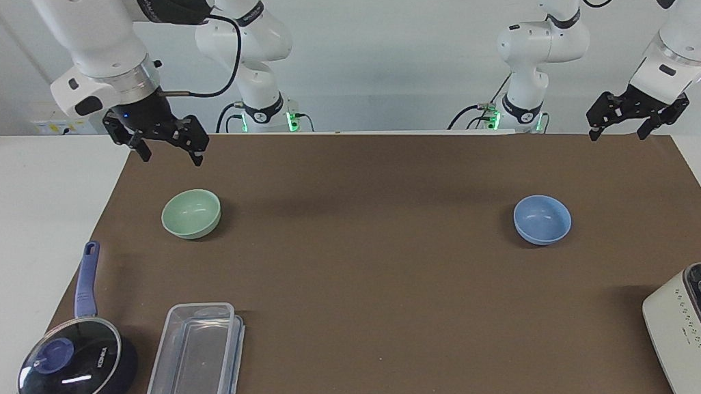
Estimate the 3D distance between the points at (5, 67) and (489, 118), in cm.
192.2
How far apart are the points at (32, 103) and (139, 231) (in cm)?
134.1
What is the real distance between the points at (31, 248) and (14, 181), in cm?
25.4
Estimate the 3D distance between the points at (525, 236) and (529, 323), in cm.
22.1
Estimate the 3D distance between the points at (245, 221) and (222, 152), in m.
0.262
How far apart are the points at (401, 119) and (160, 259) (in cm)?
132.7
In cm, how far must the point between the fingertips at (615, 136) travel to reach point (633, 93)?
12.4
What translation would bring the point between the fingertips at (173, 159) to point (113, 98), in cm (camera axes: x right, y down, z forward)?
1.6, -5.7, -18.2
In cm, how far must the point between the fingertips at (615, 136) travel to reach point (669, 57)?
21.0
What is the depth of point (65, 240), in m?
1.015
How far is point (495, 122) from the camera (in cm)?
140.9
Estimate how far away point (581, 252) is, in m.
1.019
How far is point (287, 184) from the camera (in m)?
1.133
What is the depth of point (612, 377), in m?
0.851
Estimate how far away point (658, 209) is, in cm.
110.7
